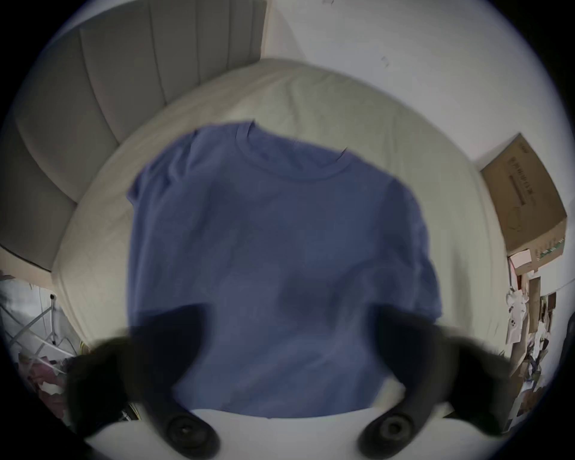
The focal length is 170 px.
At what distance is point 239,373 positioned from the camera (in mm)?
114

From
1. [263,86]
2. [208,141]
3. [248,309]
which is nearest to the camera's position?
[248,309]

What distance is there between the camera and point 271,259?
16.8 cm

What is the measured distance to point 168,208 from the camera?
6.77 inches

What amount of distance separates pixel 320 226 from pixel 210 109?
340mm

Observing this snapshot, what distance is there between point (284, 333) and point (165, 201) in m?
0.201

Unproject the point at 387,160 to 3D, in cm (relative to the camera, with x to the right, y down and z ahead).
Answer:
(20.6, -14.4, 29.3)

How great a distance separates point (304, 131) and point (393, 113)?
45.1 cm

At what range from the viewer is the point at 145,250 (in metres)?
0.149

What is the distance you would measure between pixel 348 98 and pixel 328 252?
511mm

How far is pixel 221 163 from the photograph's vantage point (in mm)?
206

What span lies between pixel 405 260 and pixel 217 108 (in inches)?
17.33

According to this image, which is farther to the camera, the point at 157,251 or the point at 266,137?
the point at 266,137

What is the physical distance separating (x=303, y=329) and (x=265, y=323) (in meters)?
0.037

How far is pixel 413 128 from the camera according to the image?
0.428 metres

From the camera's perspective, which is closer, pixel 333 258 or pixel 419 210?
pixel 333 258

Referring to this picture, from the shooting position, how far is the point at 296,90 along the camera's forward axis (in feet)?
1.202

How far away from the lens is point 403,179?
0.278 meters

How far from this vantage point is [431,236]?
235mm

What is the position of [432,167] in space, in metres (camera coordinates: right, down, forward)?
(0.400, -0.174, 0.338)

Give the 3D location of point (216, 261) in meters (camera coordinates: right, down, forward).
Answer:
(-0.070, 0.030, 0.156)

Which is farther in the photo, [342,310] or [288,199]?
[288,199]

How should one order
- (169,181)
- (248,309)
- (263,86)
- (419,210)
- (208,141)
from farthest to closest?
(263,86)
(419,210)
(208,141)
(169,181)
(248,309)
